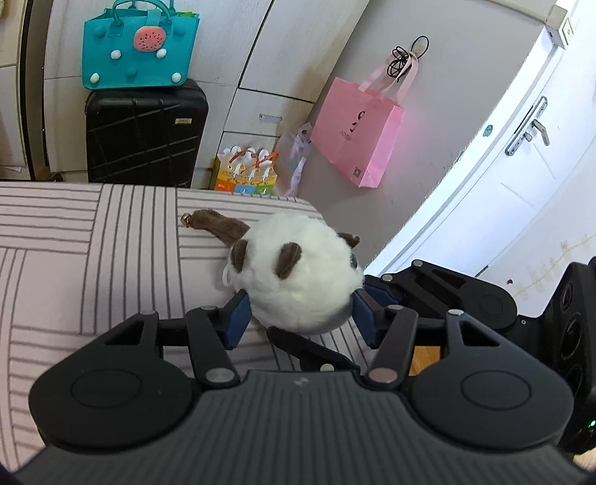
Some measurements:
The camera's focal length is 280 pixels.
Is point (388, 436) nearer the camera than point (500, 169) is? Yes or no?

Yes

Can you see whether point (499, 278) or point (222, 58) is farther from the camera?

Point (499, 278)

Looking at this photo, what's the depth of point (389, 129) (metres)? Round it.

0.66 meters

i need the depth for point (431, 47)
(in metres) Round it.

0.58 meters

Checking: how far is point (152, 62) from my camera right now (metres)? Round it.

0.51 meters

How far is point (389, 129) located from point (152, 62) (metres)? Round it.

0.62 meters

